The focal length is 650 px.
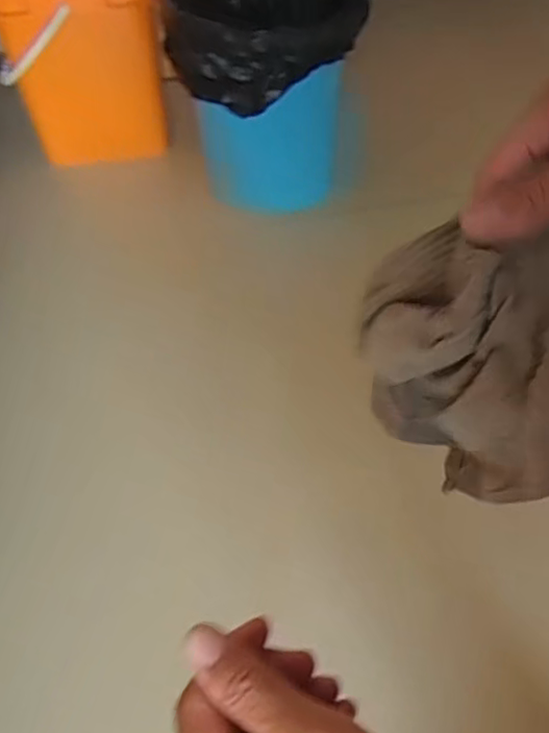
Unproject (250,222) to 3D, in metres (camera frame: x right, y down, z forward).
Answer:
(-0.037, -0.226, 1.024)

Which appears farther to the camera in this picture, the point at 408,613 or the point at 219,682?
the point at 408,613

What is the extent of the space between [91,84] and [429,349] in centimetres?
82.1

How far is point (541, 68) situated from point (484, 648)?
1.346 metres

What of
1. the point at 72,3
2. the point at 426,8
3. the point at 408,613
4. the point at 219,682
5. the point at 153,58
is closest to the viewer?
the point at 219,682

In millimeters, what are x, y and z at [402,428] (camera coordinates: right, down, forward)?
(88, 42, 443)

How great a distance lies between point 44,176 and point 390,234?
0.543 metres

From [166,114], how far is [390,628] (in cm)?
82.4

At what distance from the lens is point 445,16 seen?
1.457 metres

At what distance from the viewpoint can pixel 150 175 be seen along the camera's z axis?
1.071m

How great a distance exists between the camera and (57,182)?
103.2 cm

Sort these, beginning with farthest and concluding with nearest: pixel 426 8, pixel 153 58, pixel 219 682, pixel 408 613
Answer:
pixel 426 8 → pixel 153 58 → pixel 408 613 → pixel 219 682

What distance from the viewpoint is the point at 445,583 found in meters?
0.800

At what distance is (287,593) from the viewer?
0.792 metres

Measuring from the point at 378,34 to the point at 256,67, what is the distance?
872mm

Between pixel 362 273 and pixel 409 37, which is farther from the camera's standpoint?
pixel 409 37

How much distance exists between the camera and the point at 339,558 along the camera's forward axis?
0.847 meters

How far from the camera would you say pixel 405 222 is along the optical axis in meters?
0.996

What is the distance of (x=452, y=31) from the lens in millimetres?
1484

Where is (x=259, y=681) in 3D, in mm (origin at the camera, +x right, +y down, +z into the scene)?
(-6, 140, 296)

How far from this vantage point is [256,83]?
2.651ft

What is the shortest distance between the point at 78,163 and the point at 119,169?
0.208ft

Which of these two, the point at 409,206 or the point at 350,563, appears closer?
the point at 350,563
